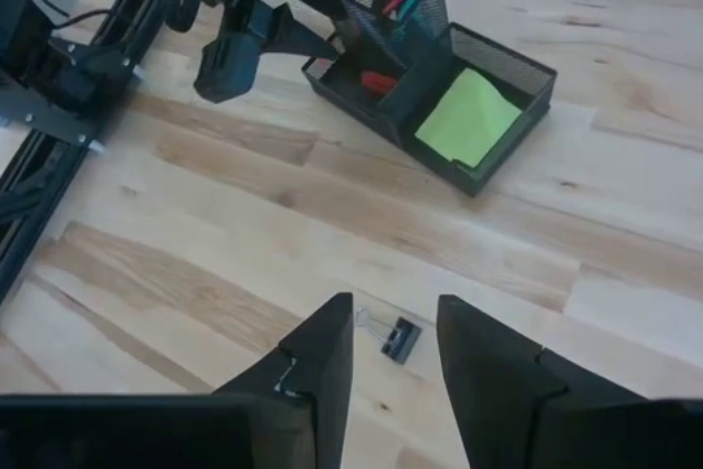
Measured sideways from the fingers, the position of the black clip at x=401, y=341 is 25 mm right.
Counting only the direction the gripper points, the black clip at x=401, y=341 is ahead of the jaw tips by 192 mm.
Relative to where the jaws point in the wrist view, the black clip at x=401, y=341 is 142 mm down.
